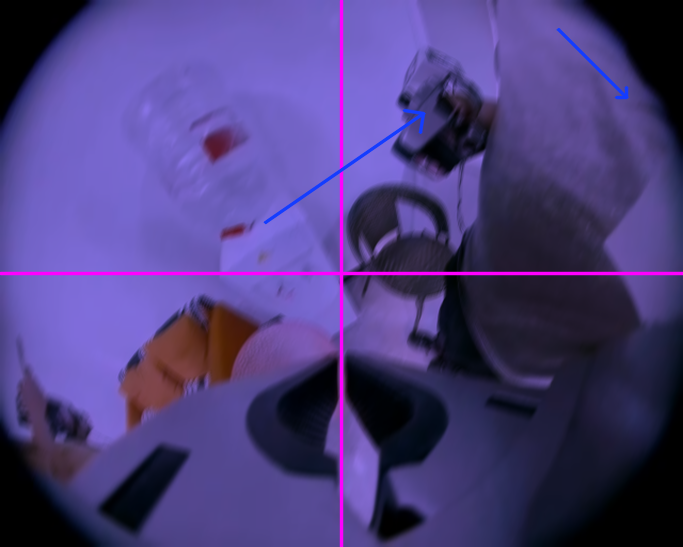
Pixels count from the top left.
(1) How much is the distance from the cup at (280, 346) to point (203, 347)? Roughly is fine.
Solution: around 91 centimeters
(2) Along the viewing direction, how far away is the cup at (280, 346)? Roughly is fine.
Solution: around 11 centimeters
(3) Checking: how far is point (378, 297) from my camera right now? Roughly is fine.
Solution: around 114 centimeters
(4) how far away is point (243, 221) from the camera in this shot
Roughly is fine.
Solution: around 39 centimeters
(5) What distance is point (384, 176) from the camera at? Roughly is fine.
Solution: around 79 centimeters
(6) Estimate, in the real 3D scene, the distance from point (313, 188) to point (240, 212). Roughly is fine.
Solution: around 40 centimeters
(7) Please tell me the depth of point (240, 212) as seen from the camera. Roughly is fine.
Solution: around 37 centimeters
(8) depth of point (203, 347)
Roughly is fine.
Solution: around 64 centimeters
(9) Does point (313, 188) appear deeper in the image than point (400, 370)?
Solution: yes
